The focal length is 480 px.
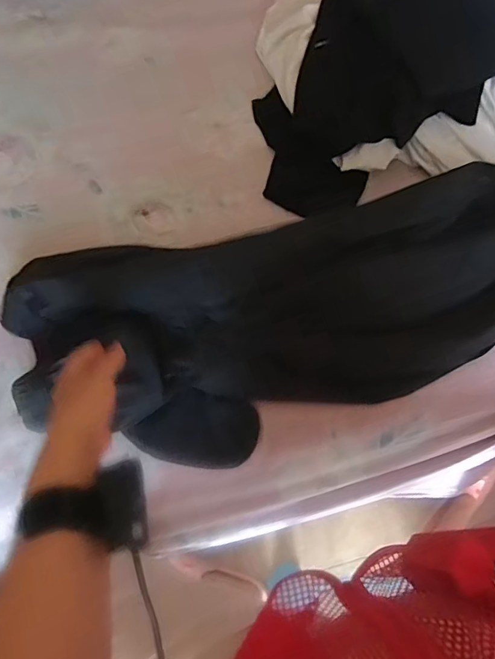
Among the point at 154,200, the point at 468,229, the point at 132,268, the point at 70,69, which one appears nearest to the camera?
the point at 468,229

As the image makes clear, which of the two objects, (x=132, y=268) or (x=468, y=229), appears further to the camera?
(x=132, y=268)

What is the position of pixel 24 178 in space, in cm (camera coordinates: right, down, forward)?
(-34.4, -23.8, 79.7)

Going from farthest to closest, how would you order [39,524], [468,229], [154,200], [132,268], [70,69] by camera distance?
[70,69]
[154,200]
[132,268]
[468,229]
[39,524]

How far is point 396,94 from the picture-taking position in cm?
65.1

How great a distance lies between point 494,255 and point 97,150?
63.1 cm

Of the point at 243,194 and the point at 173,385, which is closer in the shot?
the point at 173,385

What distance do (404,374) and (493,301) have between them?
0.158 meters

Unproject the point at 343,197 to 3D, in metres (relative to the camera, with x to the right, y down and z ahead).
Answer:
(0.146, -0.196, 0.698)

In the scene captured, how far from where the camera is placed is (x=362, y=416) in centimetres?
62.3

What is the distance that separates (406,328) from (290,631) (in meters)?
0.422

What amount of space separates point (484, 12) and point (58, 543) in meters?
0.838

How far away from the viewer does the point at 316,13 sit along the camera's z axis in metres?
0.725

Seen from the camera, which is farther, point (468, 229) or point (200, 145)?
point (200, 145)

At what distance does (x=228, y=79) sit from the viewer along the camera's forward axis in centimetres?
81.9

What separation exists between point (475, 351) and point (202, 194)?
46.5cm

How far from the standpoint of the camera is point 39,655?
12.98 inches

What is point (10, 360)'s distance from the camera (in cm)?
69.5

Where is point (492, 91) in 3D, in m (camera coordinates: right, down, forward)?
(0.376, -0.366, 0.692)

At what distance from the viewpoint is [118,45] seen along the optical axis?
0.884 metres

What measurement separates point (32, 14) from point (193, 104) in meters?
0.379

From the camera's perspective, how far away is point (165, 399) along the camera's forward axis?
0.619 m

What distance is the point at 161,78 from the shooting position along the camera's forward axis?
2.779 ft
